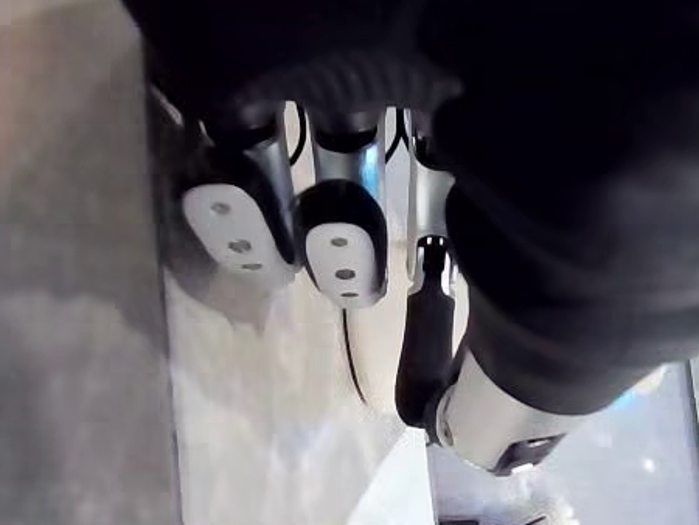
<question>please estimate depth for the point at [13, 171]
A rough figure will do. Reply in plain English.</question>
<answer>About 9 centimetres from the camera.</answer>
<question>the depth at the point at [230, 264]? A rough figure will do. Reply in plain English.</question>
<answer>About 16 centimetres from the camera.</answer>
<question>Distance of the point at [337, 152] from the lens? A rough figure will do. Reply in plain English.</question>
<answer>About 10 centimetres from the camera.</answer>
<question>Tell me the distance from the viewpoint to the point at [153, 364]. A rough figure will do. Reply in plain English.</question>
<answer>The depth is 12 centimetres.</answer>
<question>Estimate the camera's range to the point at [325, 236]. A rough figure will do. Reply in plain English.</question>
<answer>Approximately 11 centimetres.</answer>
